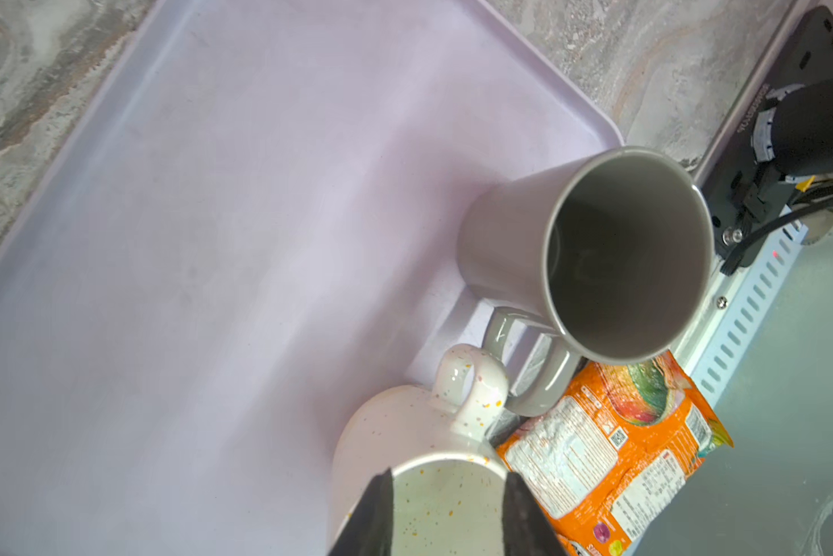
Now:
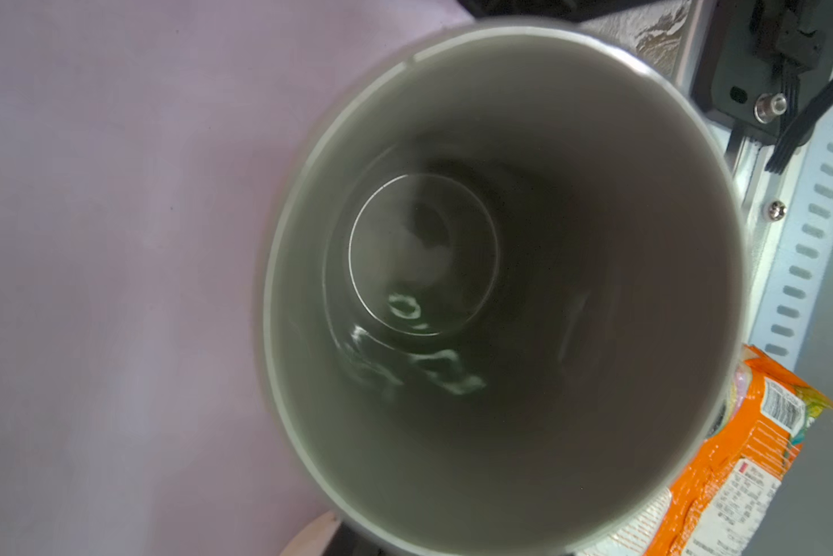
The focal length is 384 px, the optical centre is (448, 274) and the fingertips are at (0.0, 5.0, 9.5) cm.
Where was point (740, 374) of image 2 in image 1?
[678, 390]
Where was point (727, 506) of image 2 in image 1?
[649, 480]
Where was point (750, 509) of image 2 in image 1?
[663, 487]
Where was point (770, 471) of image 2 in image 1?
[681, 467]
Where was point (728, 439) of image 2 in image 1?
[660, 431]
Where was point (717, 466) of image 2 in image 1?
[650, 449]
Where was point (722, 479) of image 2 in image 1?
[651, 459]
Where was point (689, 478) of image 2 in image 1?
[630, 451]
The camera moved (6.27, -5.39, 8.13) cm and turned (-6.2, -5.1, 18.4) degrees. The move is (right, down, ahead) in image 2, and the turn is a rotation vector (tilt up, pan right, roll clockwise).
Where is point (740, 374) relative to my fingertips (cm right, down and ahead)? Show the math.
Same point in image 1: (678, 390)
Lens distortion: small
Corrected for the turn = (678, 390) rotated by (6.2, 5.1, -18.4) degrees = (742, 266)
Shift in y = 266 − 374 = -108 px
Pixels from centre = 266 − 274 = -8 px
Depth = (focal length × move down − pixels from centre × move ahead) ÷ shift = (384 × (-5.39) − (-8) × 8.13) ÷ (-108) = (-2069.76 − (-65.04)) ÷ (-108) = -2004.72 ÷ (-108) = 18.6 cm
Right of the camera ≈ 14.2 cm
Down from the camera ≈ 4.5 cm
From the fingertips = (right, down, depth) − fingertips = (14.2, 4.5, 18.6) − (0.0, 5.0, 9.5) = (14.2, -0.5, 9.1) cm
Between the fingers? no
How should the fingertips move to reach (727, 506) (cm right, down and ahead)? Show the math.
Same point in image 1: (649, 480)
Lens distortion: small
Corrected for the turn = (649, 480) rotated by (6.2, 5.1, -18.4) degrees = (735, 361)
Shift in y = 361 − 506 = -145 px
Pixels from centre = 361 − 274 = 87 px
Depth = (focal length × move down − pixels from centre × move ahead) ÷ shift = (384 × (-5.39) − 87 × 8.13) ÷ (-145) = (-2069.76 − 707.31) ÷ (-145) = -2777.07 ÷ (-145) = 19.2 cm
Right of the camera ≈ 14.0 cm
Down from the camera ≈ 10.9 cm
From the fingertips = (right, down, depth) − fingertips = (14.0, 10.9, 19.2) − (0.0, 5.0, 9.5) = (14.0, 5.9, 9.7) cm
Between the fingers? no
